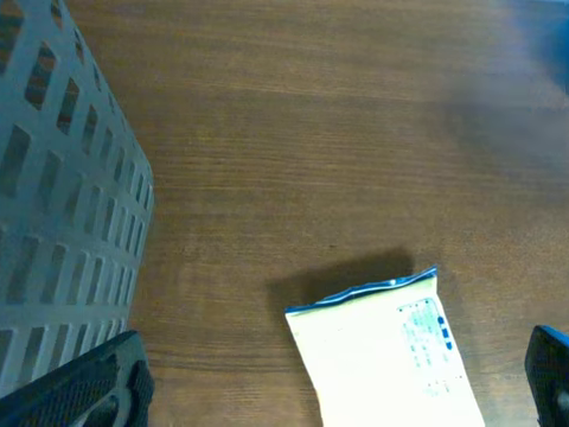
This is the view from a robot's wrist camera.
What is the lateral distance, with direction, from the gripper tips to the dark crate at [40, 203]?
My estimate is 13.6 cm to the left.

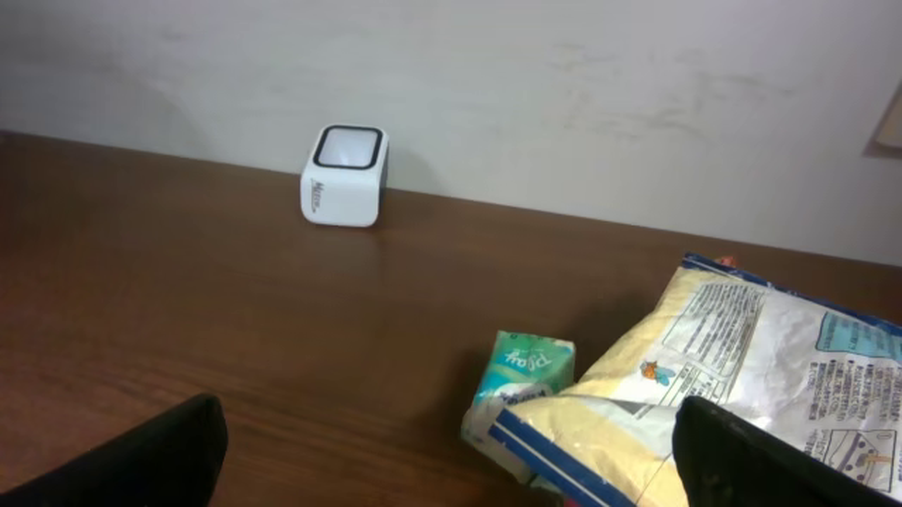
What is the lateral distance, with direction, from the gripper tips to the bag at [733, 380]?
My estimate is 14.1 cm to the right.

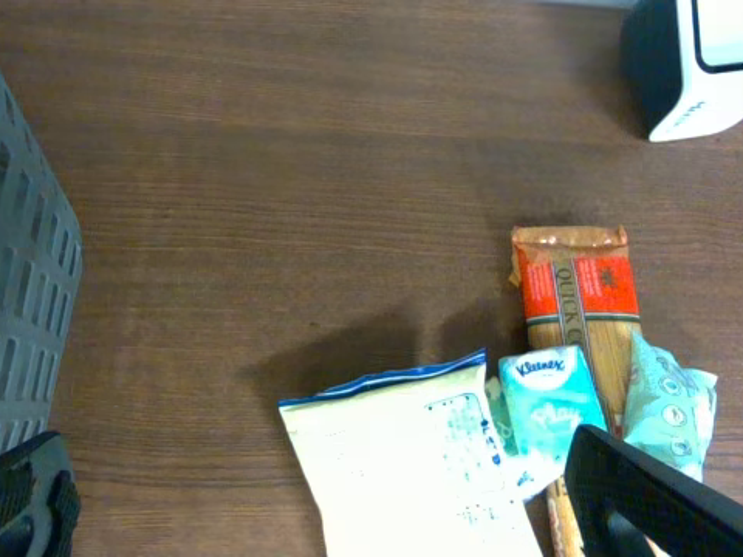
What is the lateral distance, with direction, from the gripper tips to the white-and-blue crinkled snack bag at [406, 463]?
My estimate is 5.3 cm to the right.

